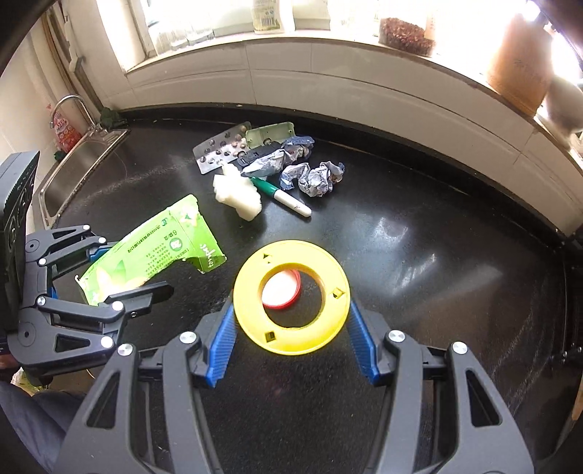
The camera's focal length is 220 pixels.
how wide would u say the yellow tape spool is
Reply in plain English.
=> Maybe 5.9 cm.
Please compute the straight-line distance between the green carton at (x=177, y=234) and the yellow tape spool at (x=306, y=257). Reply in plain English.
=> About 9.7 cm.
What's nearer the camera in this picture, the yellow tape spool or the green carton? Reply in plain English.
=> That would be the yellow tape spool.
